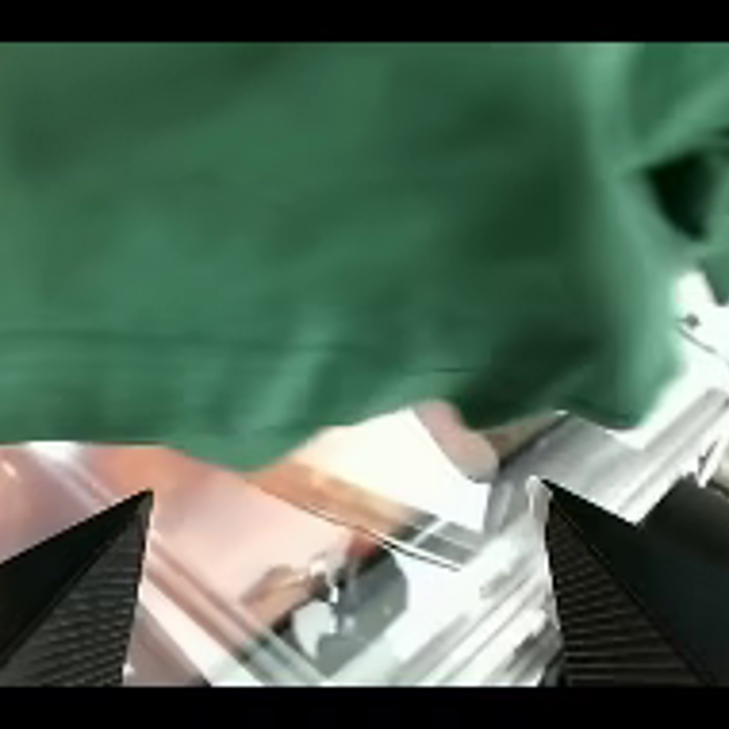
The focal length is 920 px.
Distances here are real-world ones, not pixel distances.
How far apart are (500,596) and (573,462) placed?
9.7 centimetres

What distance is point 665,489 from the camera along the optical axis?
72.5cm

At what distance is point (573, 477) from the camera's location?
1.900ft

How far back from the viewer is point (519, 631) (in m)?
0.58

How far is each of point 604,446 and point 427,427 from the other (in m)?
0.24

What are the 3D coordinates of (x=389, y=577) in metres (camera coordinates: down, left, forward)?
(0.103, -0.012, 0.445)

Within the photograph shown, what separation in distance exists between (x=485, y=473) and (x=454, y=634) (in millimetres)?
116

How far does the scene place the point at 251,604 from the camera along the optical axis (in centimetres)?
35.9

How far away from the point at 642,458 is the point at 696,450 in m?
0.08

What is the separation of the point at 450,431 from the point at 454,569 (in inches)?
3.53

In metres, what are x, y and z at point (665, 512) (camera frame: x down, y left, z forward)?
(0.114, -0.232, 0.714)

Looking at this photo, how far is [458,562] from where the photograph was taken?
482mm

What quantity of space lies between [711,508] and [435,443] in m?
0.38

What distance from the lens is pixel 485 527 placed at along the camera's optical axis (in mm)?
502

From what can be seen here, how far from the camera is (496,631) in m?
0.57

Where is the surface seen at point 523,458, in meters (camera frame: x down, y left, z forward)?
(0.054, -0.091, 0.529)

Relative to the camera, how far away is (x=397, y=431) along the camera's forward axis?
38.4 centimetres

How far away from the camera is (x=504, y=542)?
20.45 inches
